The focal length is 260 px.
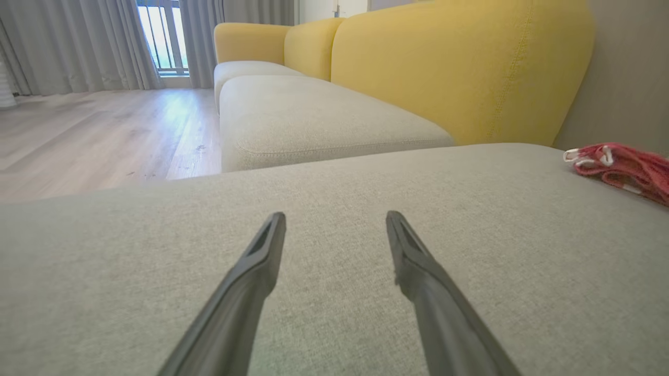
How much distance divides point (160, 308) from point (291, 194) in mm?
140

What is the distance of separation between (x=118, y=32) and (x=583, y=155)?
3.857 m

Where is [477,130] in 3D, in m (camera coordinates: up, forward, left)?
(0.178, 0.654, -0.371)

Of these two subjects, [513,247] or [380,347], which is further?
[513,247]

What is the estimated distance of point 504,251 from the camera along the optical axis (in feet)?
0.610

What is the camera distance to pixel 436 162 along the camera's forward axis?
35.0 centimetres

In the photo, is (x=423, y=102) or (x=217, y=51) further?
(x=217, y=51)

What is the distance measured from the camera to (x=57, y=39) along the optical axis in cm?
238.6

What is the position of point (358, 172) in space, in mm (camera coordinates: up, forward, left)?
(33, 309, -29)

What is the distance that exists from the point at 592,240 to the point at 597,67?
0.729 meters

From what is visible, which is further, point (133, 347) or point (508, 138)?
point (508, 138)

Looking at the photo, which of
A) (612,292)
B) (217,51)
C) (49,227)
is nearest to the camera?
(612,292)

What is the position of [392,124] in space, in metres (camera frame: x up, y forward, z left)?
(0.182, 0.617, -0.141)

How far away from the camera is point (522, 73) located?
56.3 centimetres

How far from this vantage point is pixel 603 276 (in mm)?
172

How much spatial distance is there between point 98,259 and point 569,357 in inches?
11.15

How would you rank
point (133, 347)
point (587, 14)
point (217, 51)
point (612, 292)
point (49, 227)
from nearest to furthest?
point (133, 347) → point (612, 292) → point (49, 227) → point (587, 14) → point (217, 51)

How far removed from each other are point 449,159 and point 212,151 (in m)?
1.298

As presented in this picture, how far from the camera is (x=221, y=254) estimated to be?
0.171 m

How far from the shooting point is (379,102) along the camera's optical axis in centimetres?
85.7

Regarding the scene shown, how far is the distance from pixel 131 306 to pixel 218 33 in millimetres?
2742

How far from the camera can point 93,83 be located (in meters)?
2.681

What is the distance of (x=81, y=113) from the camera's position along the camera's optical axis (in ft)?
6.284
